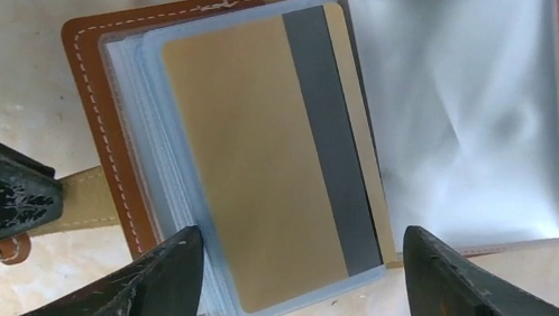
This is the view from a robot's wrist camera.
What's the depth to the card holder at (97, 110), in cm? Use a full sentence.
From the lens, the card holder at (97, 110) is about 13.8 cm away.
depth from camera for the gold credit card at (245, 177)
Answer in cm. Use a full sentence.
In camera coordinates, the gold credit card at (245, 177) has a depth of 14.5 cm.
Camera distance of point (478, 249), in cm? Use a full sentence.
From the lens, point (478, 249) is about 16.5 cm away.
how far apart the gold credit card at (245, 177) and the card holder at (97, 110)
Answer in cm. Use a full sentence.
The card holder at (97, 110) lies at a distance from the gold credit card at (245, 177) of about 4.5 cm.
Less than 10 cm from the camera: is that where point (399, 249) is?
no
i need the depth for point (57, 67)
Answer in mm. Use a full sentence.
The z-distance from the camera to point (57, 67) is 173 mm.
